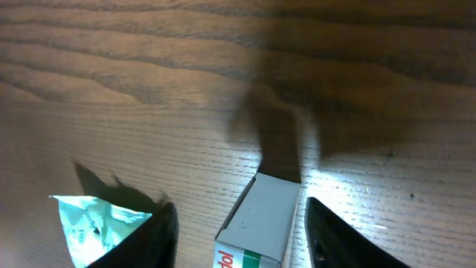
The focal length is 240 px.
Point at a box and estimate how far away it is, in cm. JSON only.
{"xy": [251, 237], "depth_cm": 8.1}
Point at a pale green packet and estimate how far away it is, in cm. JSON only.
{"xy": [100, 222], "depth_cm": 15.5}
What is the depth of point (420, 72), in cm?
8.7
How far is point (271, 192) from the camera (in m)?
0.108
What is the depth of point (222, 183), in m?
0.135
